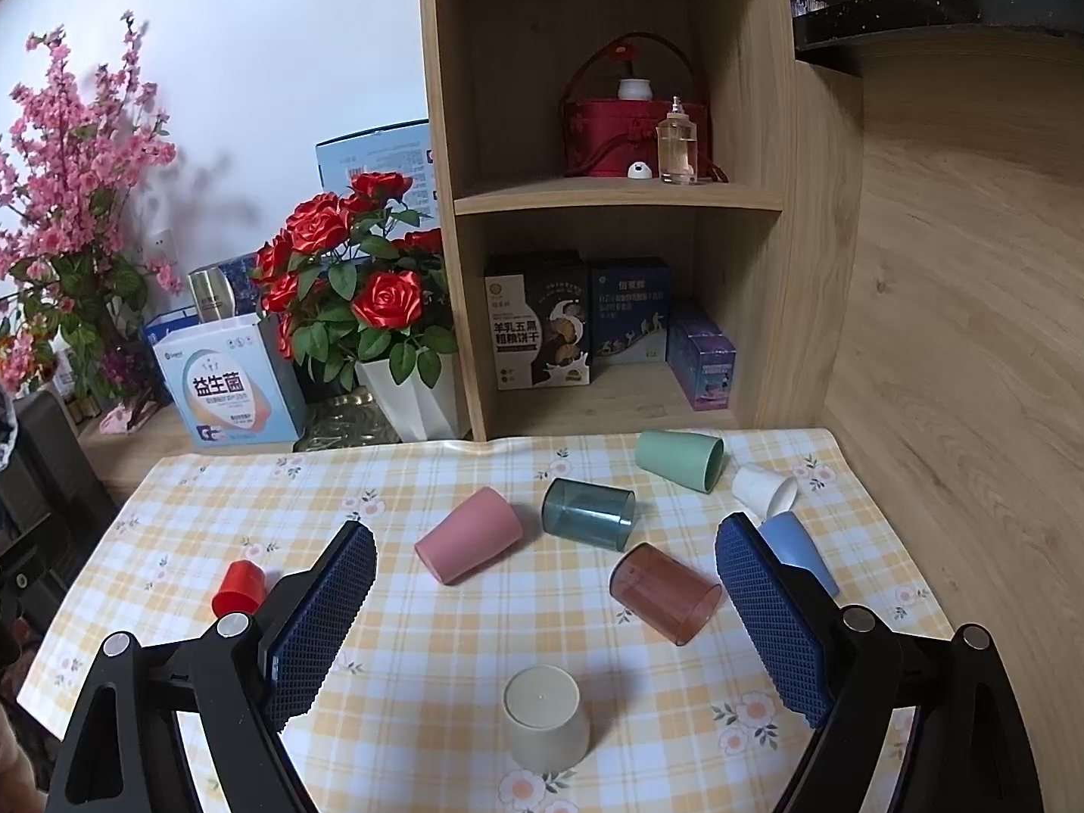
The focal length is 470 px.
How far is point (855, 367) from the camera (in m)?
0.568
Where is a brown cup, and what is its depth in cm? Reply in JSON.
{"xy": [672, 599], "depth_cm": 38.3}
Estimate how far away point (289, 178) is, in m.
0.796
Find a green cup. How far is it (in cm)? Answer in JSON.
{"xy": [685, 459], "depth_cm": 56.4}
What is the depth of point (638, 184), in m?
0.554
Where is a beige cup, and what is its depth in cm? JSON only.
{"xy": [546, 721], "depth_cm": 25.7}
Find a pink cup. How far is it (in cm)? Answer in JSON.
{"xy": [483, 527], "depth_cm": 48.2}
